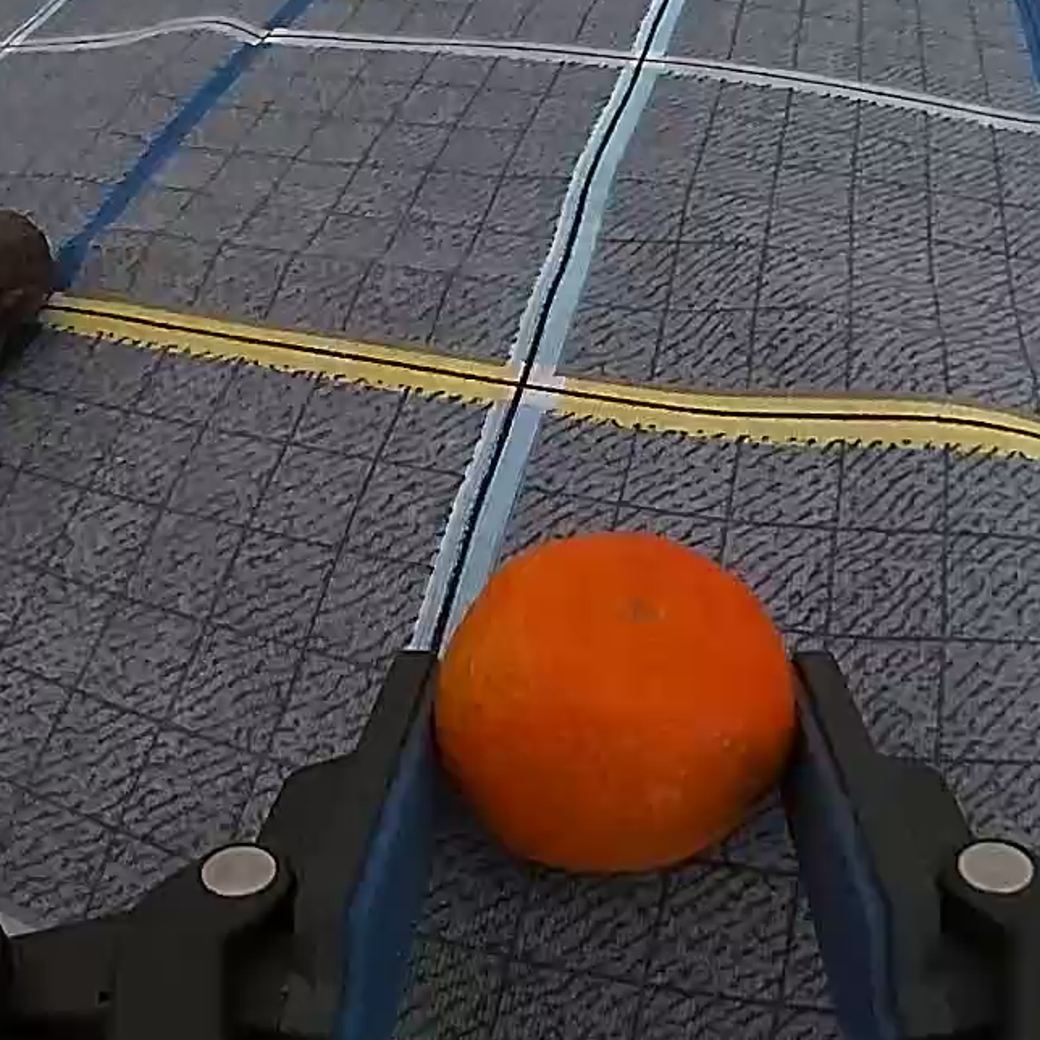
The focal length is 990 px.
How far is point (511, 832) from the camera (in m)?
0.10
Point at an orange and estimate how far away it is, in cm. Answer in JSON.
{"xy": [612, 683], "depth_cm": 9.6}
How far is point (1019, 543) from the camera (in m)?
0.14
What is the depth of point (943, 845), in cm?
7.9
